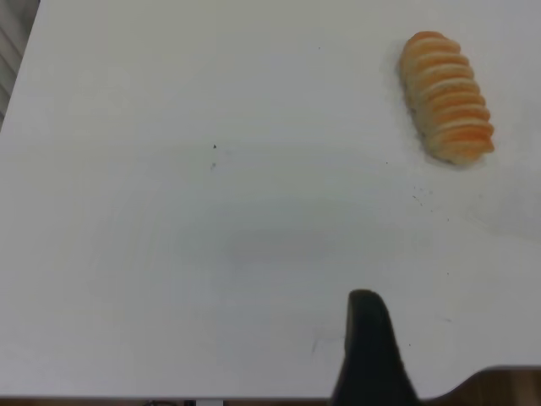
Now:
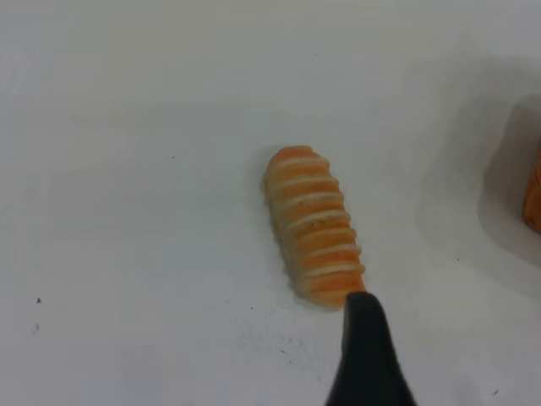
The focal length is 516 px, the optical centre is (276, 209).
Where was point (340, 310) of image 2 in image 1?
[468, 167]
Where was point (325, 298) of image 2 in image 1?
[456, 149]
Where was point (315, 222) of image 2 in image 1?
[447, 87]
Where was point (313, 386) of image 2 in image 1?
[444, 221]
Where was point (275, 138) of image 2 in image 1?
[406, 36]
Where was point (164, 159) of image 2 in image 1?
[311, 53]
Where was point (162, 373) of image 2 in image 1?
[316, 203]
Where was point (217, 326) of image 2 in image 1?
[359, 174]
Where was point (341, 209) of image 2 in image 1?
[471, 79]
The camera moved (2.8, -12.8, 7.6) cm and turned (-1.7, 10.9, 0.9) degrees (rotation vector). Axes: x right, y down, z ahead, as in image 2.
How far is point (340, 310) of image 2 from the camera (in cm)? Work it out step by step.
Same point in image 1: (468, 167)
Lens distortion: small
Corrected for the turn = (468, 167) rotated by (1.7, -10.9, -0.9) degrees = (362, 152)
Shift in y = 152 - 310 = -158 px
Pixels from centre = 152 - 209 = -57 px
Depth = (focal length * move down - pixels from centre * move ahead) / shift = (516 * (-12.8) - (-57) * 7.6) / (-158) = (-6604.8 - (-433.2)) / (-158) = -6171.6 / (-158) = 39.1 cm
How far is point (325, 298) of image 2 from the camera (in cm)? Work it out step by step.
Same point in image 1: (456, 149)
Lens distortion: small
Corrected for the turn = (456, 149) rotated by (1.7, -10.9, -0.9) degrees = (351, 135)
Shift in y = 135 - 298 = -163 px
Pixels from centre = 135 - 209 = -74 px
Depth = (focal length * move down - pixels from centre * move ahead) / shift = (516 * (-12.8) - (-74) * 7.6) / (-163) = (-6604.8 - (-562.4)) / (-163) = -6042.4 / (-163) = 37.1 cm
